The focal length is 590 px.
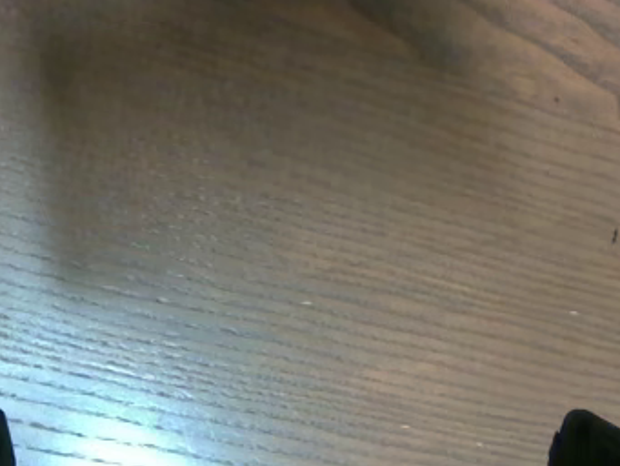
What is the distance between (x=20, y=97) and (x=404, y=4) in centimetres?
11.9

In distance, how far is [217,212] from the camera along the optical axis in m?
0.181

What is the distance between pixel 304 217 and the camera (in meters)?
0.188

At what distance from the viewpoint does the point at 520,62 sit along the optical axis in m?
0.202

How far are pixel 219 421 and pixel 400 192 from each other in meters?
0.095

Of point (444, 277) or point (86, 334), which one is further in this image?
point (444, 277)

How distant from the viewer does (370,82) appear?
0.619 ft

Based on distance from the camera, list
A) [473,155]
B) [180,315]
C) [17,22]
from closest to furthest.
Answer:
[17,22], [180,315], [473,155]

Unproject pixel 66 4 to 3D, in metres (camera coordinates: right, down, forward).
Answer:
(-0.068, -0.064, 0.161)

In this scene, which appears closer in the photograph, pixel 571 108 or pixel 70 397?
pixel 70 397

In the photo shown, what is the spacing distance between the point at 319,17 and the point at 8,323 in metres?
0.131

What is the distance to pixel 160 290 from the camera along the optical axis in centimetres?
17.9

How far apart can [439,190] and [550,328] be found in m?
0.069

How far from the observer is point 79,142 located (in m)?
0.167

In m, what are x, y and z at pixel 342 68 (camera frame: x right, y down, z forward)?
(0.010, -0.051, 0.186)

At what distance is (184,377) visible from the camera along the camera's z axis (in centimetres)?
18.4

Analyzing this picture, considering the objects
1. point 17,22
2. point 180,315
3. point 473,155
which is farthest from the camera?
point 473,155

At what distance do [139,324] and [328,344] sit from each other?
61 millimetres

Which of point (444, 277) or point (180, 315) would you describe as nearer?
point (180, 315)

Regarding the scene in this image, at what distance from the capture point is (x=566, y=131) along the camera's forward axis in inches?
8.28

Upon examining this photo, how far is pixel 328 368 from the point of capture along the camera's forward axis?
0.646ft

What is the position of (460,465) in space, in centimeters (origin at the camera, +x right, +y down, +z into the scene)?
(5.4, 8.4, 21.6)

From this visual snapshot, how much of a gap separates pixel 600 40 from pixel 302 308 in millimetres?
139
